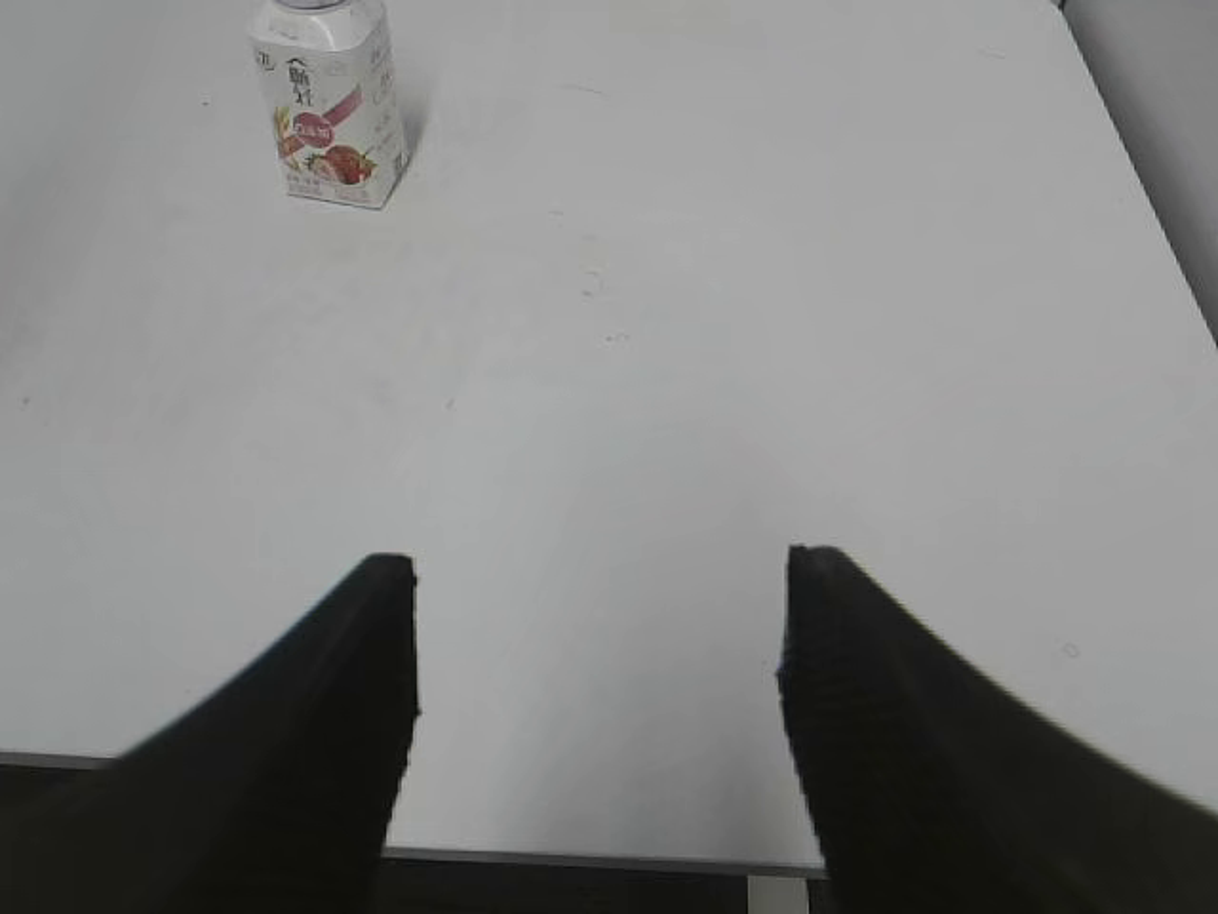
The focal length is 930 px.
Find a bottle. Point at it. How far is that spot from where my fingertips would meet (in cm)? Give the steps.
Where the fingertips would meet: at (604, 618), depth ≈ 12.1 cm
Bottle: at (330, 115), depth ≈ 45.3 cm
Forward = object depth - fingertip depth = 45.3 - 12.1 = 33.2 cm
Right of the fingertips ≈ -13.6 cm
Down from the fingertips ≈ -17.4 cm
Total distance = sqrt(forward^2 + right^2 + down^2) = sqrt(33.2^2 + (-13.6)^2 + (-17.4)^2) = 39.9 cm
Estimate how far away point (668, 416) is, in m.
0.44
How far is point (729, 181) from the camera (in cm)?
53.8
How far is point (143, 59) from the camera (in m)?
0.58
